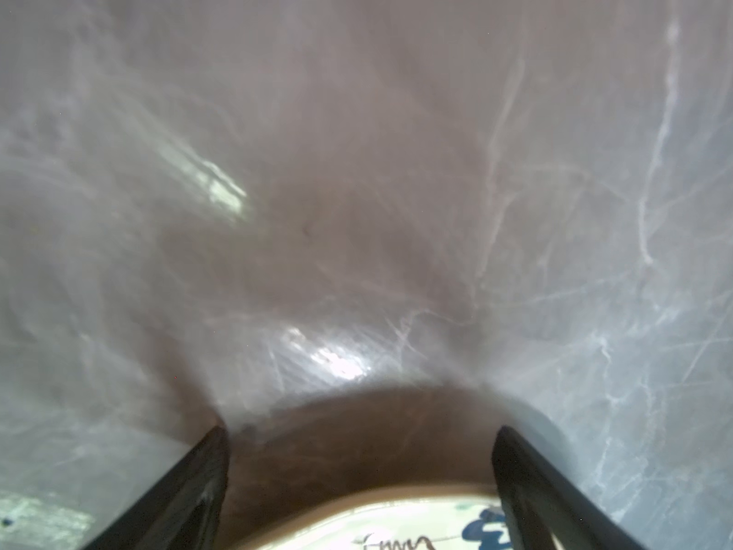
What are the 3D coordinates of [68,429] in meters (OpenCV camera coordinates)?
(-0.081, 0.039, 0.084)

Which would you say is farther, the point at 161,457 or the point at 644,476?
the point at 644,476

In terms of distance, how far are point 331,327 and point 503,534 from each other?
9.8 cm

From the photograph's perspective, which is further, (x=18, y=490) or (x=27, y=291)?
(x=18, y=490)

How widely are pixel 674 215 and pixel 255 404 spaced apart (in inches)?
5.30

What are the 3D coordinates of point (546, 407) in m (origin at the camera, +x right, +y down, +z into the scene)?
(0.068, 0.047, 0.117)

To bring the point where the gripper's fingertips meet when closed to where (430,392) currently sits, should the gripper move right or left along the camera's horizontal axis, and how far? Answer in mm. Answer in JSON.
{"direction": "right", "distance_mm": 21}

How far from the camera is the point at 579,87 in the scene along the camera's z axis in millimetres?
72

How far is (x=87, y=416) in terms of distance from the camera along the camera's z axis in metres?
0.083

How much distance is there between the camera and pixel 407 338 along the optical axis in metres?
0.092

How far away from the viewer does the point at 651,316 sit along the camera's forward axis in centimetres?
10.8

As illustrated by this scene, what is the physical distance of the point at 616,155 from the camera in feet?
0.263

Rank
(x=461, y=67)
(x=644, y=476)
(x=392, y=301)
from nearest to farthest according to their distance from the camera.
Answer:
(x=461, y=67)
(x=392, y=301)
(x=644, y=476)

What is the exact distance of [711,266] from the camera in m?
0.103

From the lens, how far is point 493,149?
74 millimetres

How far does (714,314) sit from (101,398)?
20.1 centimetres

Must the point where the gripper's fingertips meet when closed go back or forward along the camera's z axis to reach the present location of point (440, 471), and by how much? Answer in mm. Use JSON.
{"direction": "forward", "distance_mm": 25}

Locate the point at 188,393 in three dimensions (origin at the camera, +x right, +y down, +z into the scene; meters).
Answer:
(-0.050, 0.031, 0.086)

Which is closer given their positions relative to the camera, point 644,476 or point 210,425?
point 210,425

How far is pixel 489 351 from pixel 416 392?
0.027m

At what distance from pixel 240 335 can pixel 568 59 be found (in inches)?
3.93

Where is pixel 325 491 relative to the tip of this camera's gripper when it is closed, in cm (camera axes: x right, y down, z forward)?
(-1.5, 2.4, 1.7)

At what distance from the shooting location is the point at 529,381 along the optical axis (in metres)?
0.109

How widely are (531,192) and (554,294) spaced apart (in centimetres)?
3.3

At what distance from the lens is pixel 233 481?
0.102 metres

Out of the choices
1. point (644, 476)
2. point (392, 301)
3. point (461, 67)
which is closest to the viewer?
point (461, 67)

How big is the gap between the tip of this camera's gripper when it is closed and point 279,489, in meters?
0.038
